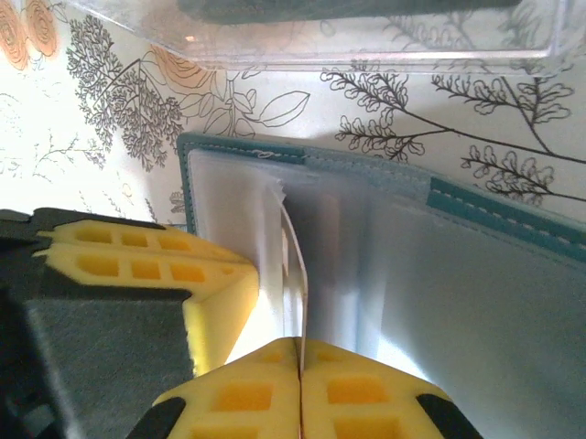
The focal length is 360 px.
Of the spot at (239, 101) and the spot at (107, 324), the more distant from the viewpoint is the spot at (239, 101).
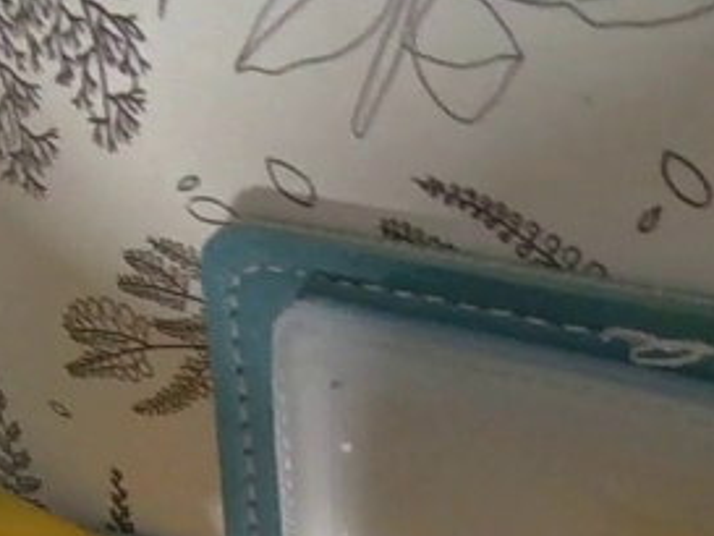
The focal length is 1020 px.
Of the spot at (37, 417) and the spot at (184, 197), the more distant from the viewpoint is the spot at (37, 417).
